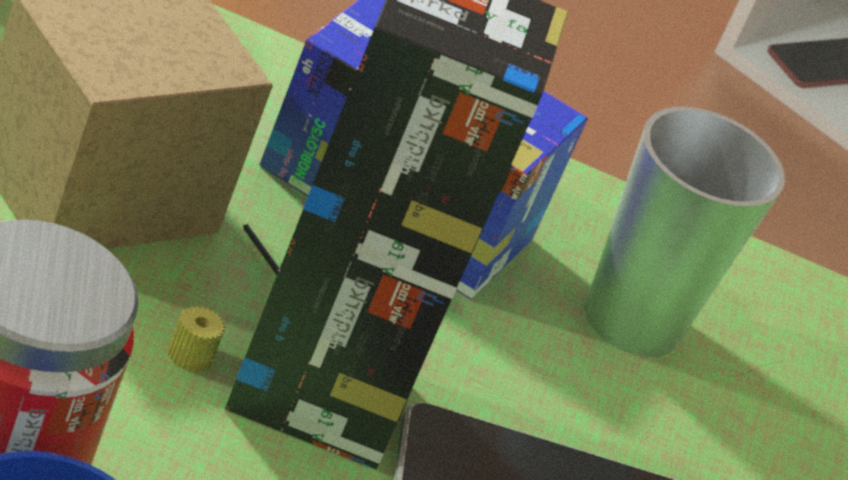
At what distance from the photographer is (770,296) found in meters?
1.51

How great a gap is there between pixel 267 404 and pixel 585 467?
152 millimetres

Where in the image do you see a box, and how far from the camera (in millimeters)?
[394,217], 1230 millimeters

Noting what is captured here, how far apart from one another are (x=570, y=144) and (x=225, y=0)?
1.78 metres

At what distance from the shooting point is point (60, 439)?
1126 millimetres

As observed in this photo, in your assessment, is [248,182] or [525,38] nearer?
[525,38]

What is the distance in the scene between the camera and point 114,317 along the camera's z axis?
44.01 inches

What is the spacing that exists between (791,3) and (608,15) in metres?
0.23

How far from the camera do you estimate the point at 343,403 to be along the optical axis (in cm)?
129.2

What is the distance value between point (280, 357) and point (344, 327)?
3.5 cm

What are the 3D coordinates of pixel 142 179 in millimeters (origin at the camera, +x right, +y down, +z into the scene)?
(-127, -27, 1343)

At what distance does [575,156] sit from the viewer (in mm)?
3158

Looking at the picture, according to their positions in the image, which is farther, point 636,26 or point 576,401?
point 636,26

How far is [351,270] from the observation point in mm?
1250

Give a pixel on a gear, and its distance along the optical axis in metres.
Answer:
(196, 339), 1.309 metres

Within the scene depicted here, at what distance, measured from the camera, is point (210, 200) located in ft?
4.53

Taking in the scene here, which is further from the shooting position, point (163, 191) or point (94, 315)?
point (163, 191)

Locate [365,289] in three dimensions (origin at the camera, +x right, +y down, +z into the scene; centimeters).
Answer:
(-2.5, 2.1, 125.4)

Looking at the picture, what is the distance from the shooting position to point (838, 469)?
141.7 centimetres
